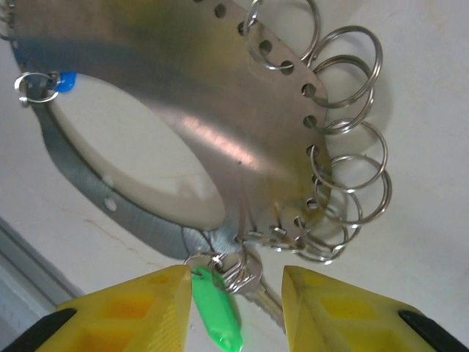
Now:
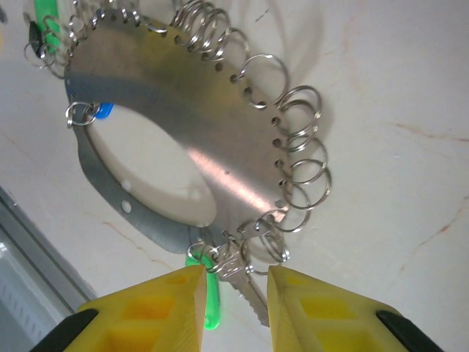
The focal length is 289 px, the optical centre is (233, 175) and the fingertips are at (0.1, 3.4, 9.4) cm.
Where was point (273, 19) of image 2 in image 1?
out of view
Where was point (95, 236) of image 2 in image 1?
[78, 236]
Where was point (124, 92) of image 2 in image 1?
[89, 54]
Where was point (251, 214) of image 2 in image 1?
[273, 216]
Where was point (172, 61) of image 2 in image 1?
[151, 4]
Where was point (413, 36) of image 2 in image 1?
out of view
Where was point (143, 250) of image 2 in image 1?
[135, 251]
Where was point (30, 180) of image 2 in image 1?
out of view
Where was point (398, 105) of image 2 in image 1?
out of view
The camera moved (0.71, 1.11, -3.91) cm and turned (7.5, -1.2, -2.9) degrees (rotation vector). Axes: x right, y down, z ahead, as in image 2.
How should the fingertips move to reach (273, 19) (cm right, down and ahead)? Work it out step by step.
In image 1: out of view, so can't triangulate
Estimated depth ≈ 12.5 cm
Right of the camera = (x - centre x) × depth / focal length = (273 - 233) × 12.5 / 289 = 1.7 cm
Down from the camera = (y - centre y) × depth / focal length = (19 - 175) × 12.5 / 289 = -6.7 cm
From the fingertips = (right, down, depth) - fingertips = (1.7, -6.7, 12.5) - (0.1, 3.4, 9.4) = (1.6, -10.1, 3.1) cm
Between the fingers? no
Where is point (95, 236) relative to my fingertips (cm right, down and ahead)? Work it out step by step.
In image 1: (78, 236)
Lens distortion: small
Corrected for the turn = (78, 236) rotated by (-7.5, 1.2, 2.9) degrees = (77, 268)
Shift in y = 268 - 236 = 32 px
Pixels from centre = 268 - 175 = 93 px
Depth = (focal length × move down - pixels from centre × move ahead) / shift = (289 × 1.11 - 93 × (-3.91)) / 32 = (320.79 - (-363.63)) / 32 = 684.42 / 32 = 21.4 cm
Right of the camera = (x - centre x) × depth / focal length = (95 - 233) × 21.4 / 289 = -10.2 cm
Down from the camera = (y - centre y) × depth / focal length = (236 - 175) × 21.4 / 289 = 4.5 cm
From the fingertips = (right, down, depth) - fingertips = (-10.2, 4.5, 21.4) - (0.1, 3.4, 9.4) = (-10.3, 1.1, 12.0) cm
Between the fingers? no
